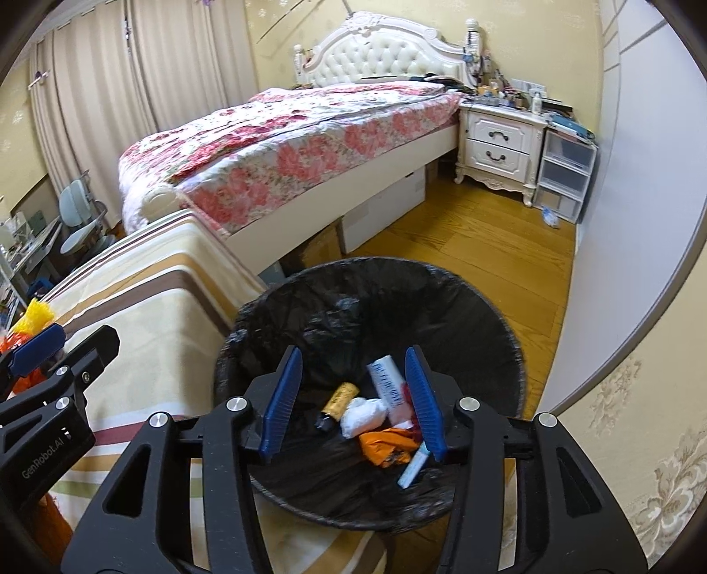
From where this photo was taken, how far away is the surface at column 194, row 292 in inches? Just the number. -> 8.9
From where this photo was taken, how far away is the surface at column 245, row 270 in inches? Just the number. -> 16.2
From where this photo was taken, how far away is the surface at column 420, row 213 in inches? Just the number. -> 55.1
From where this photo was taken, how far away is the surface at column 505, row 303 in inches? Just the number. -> 35.8
